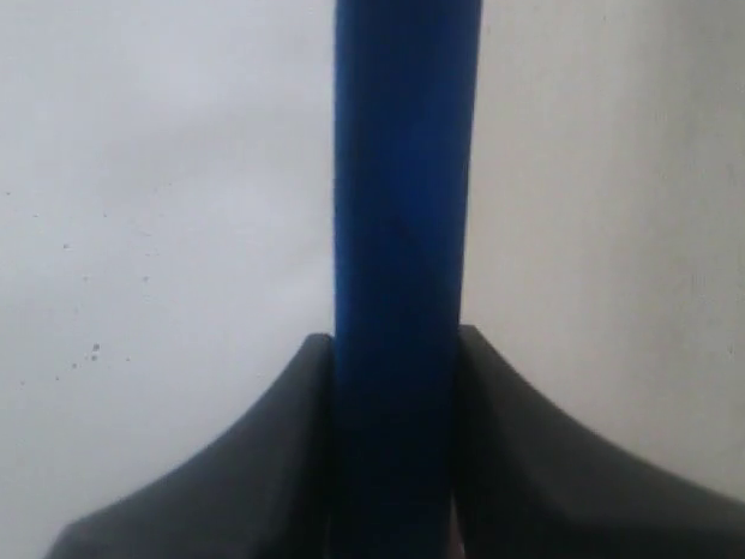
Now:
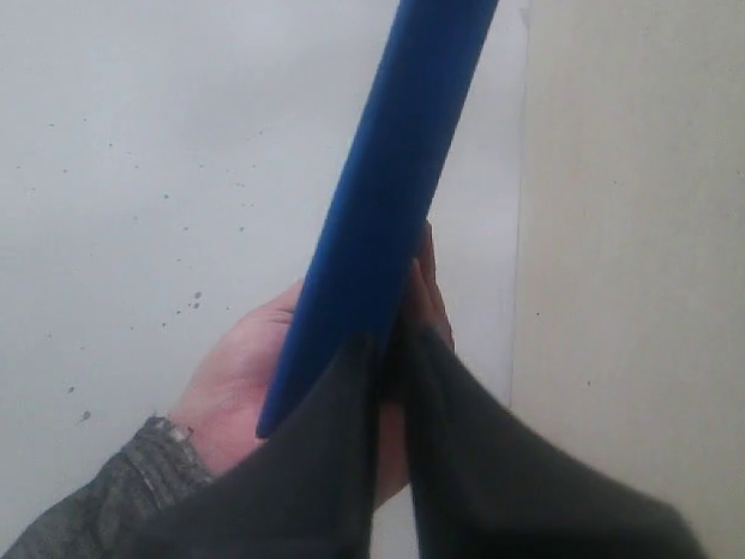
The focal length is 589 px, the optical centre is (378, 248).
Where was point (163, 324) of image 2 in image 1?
[58, 379]
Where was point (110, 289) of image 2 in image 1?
[1, 344]
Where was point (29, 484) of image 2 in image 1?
out of view
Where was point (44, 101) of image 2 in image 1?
out of view
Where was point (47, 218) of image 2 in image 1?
out of view
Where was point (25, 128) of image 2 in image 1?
out of view
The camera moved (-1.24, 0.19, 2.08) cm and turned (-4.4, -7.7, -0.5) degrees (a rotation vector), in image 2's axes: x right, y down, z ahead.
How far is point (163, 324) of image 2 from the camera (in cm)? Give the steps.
Match in image 1: (58, 379)
Lens distortion: small
Corrected for the turn = (58, 379) rotated by (4.4, 7.7, 0.5) degrees = (157, 324)
Parallax in x = 157 - 163 = -6 px, too small to triangulate
Depth ~ 51.8 cm
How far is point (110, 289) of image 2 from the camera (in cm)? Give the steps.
Match in image 1: (1, 344)
Lens distortion: small
Corrected for the turn = (1, 344) rotated by (4.4, 7.7, 0.5) degrees = (106, 290)
Parallax in x = 106 - 110 = -4 px, too small to triangulate
Depth ~ 51.3 cm
